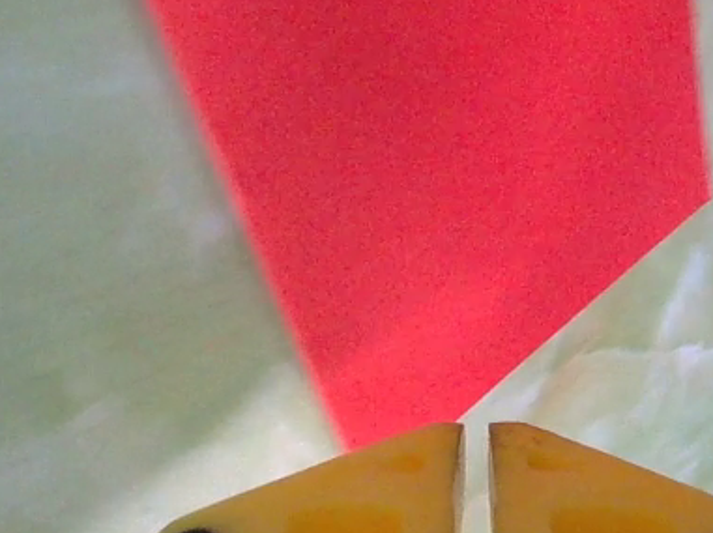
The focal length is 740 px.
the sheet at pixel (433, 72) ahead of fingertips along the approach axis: 3.5 centimetres
